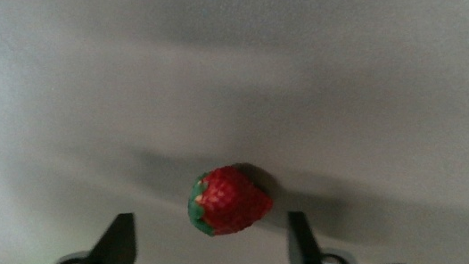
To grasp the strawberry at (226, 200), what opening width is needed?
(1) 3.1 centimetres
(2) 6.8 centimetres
1
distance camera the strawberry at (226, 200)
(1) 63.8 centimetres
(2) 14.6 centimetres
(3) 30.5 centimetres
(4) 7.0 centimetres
2
